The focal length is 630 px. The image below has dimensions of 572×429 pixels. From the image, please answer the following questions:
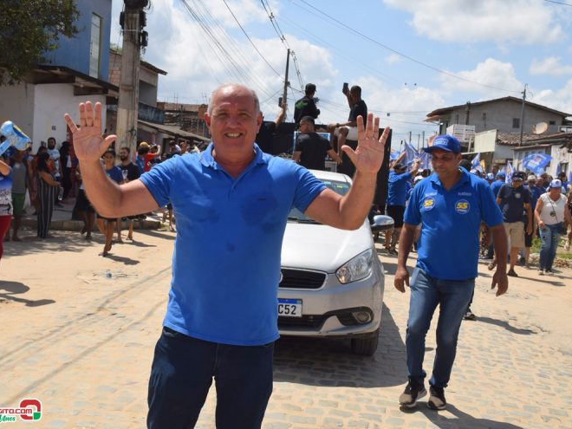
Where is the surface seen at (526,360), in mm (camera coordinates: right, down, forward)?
(2623, 1597, 6843)

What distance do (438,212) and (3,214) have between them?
237 inches

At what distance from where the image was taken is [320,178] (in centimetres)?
760

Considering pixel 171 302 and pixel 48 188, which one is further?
pixel 48 188

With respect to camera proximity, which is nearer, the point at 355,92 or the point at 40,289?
the point at 40,289

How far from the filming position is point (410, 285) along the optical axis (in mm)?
5174

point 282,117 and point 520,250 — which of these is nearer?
point 282,117

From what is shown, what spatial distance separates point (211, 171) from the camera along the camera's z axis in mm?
2760

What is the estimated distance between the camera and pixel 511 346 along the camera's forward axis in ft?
24.3

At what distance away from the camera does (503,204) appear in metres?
13.5

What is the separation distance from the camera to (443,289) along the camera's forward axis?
4.89 meters

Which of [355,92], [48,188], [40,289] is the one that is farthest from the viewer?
[48,188]

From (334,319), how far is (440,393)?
3.82 feet

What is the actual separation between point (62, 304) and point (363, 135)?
233 inches

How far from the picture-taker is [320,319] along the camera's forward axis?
5.74m

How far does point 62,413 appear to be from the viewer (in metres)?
4.35

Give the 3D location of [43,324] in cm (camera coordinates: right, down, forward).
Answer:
(-260, 118, 670)

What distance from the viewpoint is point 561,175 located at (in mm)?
26518

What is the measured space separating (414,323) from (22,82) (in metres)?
15.9

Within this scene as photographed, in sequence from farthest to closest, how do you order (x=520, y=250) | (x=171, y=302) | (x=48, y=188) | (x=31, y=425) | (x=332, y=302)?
(x=520, y=250)
(x=48, y=188)
(x=332, y=302)
(x=31, y=425)
(x=171, y=302)

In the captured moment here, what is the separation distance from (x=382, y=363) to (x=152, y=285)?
4148 mm

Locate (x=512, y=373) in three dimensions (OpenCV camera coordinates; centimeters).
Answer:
(226, 159, 625)

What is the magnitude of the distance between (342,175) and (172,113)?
162 ft
